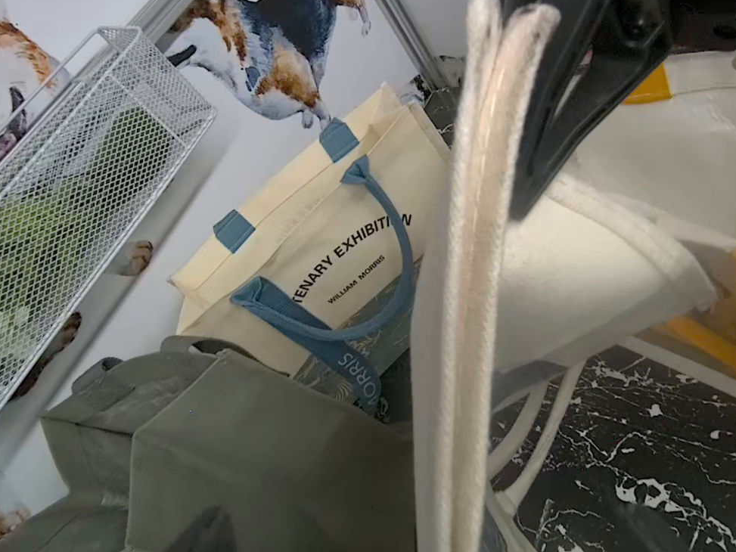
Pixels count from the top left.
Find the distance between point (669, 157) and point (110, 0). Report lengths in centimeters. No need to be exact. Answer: Approx. 64 centimeters.
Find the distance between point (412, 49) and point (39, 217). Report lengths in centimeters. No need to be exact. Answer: Approx. 70 centimeters.
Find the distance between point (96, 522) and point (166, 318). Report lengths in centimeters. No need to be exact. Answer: Approx. 28 centimeters.
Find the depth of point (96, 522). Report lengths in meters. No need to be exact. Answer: Approx. 0.47 meters.
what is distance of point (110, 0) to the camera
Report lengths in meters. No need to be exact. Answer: Approx. 0.63 meters.
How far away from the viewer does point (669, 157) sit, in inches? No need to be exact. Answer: Approx. 15 inches.
